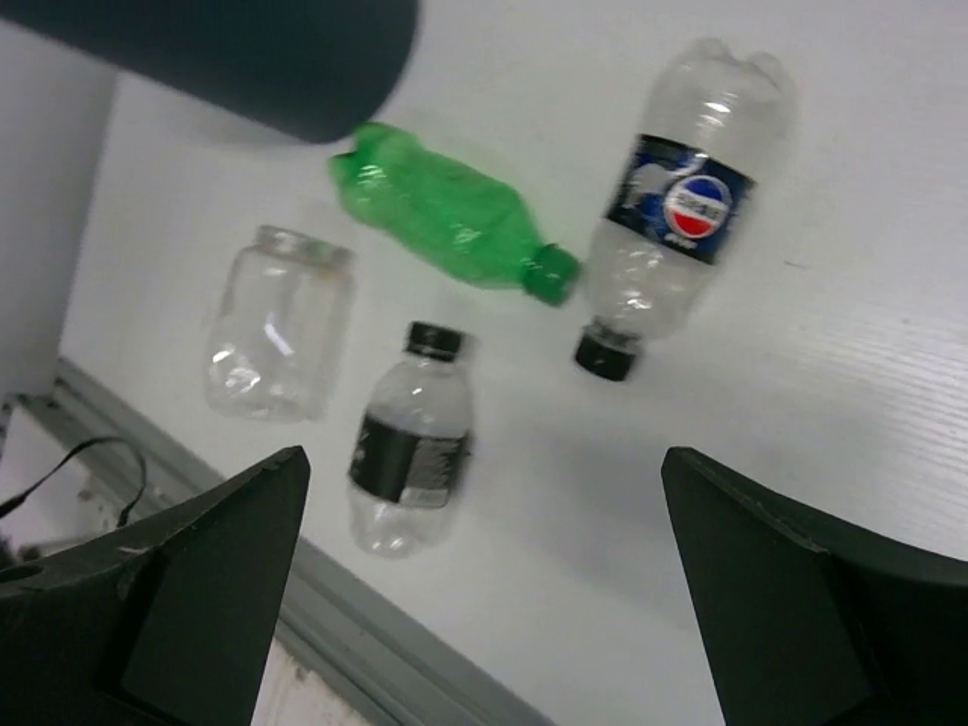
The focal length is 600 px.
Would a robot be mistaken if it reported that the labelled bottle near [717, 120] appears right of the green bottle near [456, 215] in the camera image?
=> no
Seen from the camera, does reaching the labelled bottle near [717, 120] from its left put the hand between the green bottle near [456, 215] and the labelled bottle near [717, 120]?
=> yes
